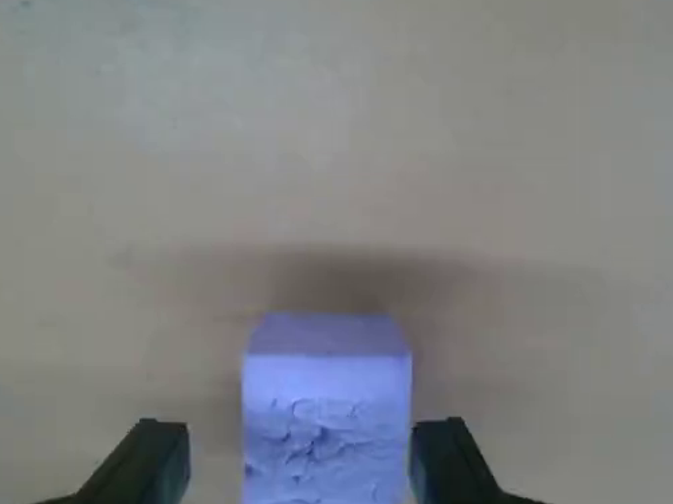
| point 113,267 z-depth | 8.9 inches. |
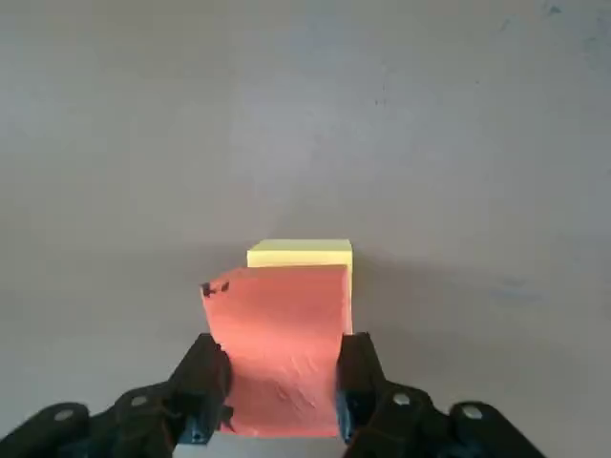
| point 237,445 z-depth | 11.4 inches. |
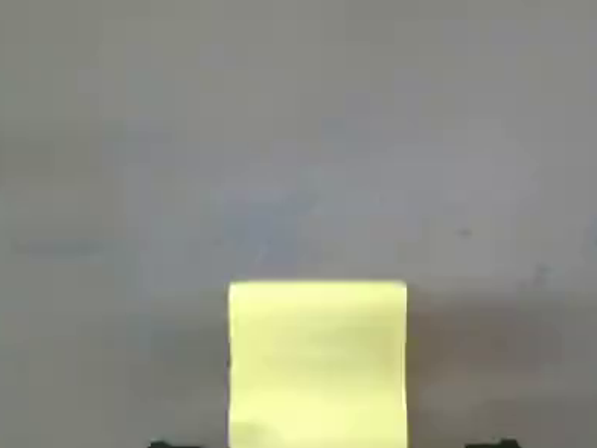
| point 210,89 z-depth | 10.6 inches. |
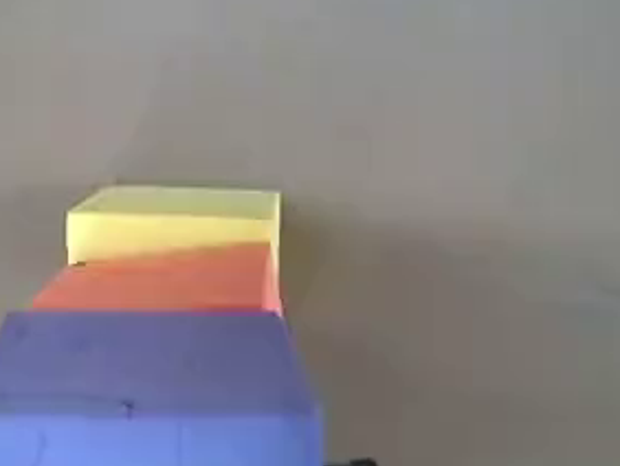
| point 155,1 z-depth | 11.2 inches. |
